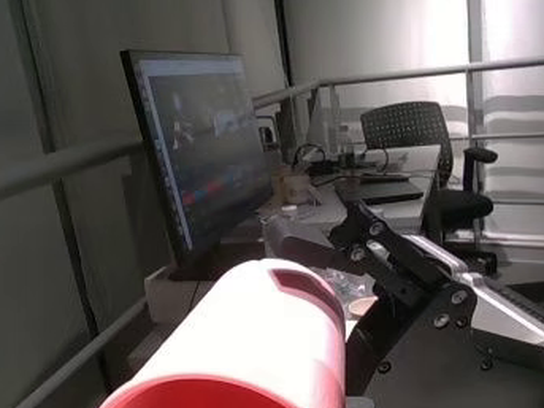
Which of the two, the surface at 146,345 or the surface at 540,32, is further from the camera?
The surface at 540,32
Tell me how far into the scene the surface at 517,261 sits, measured from the camera. (in m)
~3.22 m
Which is farther from the spot the photo was taken from, the surface at 422,148 or the surface at 206,354?
The surface at 422,148
How far does the camera sit from the surface at 359,53 in m?
~3.25 m
Please tell me the depth of the surface at 116,37 as seen from the camera. (in m)
~1.76 m
